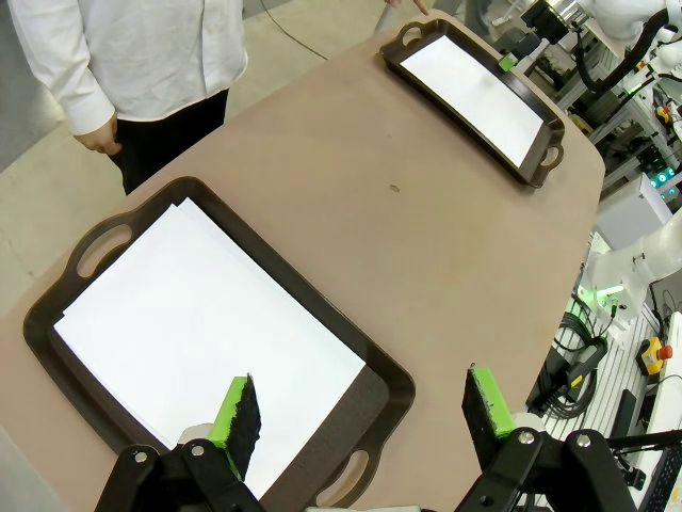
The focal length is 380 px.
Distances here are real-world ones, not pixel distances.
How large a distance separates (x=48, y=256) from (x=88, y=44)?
109.8 cm

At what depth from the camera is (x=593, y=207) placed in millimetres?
731

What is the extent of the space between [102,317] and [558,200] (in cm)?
79.9

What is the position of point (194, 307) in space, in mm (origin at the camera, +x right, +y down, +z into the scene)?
(-173, 37, 412)

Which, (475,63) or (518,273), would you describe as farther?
(475,63)

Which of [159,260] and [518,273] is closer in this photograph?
[159,260]

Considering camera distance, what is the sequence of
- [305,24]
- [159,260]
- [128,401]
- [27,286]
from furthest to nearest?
[305,24], [27,286], [159,260], [128,401]

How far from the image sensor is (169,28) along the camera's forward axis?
0.422 meters

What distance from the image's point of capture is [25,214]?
1.124m

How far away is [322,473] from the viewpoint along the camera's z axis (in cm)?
39.8

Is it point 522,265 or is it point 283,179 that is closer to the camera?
point 283,179

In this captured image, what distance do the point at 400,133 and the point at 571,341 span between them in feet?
1.935

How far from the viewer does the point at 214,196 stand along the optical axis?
44.0 cm

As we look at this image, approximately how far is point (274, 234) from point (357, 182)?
0.485ft

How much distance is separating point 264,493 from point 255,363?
5.87 inches

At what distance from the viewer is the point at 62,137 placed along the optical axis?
1268 millimetres

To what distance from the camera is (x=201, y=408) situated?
380 mm

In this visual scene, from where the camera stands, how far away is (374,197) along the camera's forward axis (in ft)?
1.766

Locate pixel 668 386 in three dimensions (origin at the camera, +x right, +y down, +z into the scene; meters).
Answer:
(0.903, 0.314, 0.775)

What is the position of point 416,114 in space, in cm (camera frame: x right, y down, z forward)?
(12.1, -28.0, 62.6)

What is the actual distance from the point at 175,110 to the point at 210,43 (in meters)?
0.126

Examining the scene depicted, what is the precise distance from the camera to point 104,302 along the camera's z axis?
14.90 inches

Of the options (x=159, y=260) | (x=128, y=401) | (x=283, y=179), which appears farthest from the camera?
(x=283, y=179)
